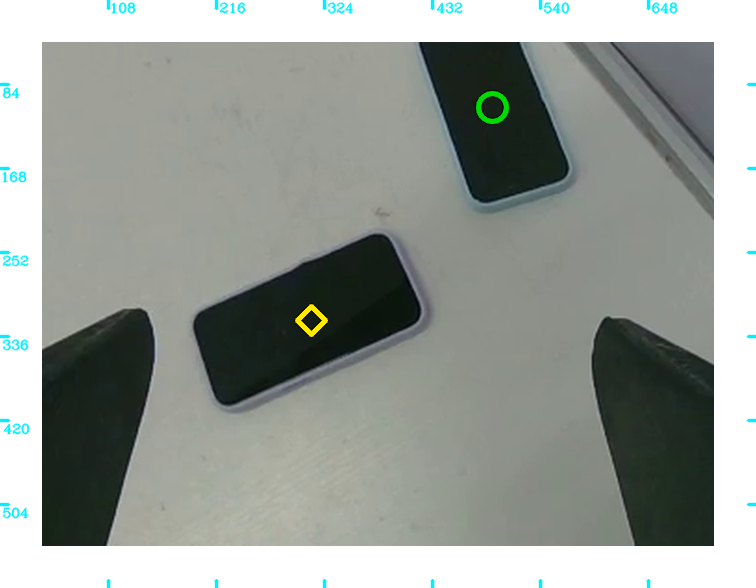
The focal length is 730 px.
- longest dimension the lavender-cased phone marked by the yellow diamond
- I'd say 14.8cm.
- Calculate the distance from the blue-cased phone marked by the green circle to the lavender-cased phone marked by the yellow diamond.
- My estimate is 19.4cm.
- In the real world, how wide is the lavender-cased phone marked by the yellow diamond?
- It's about 7.2cm across.
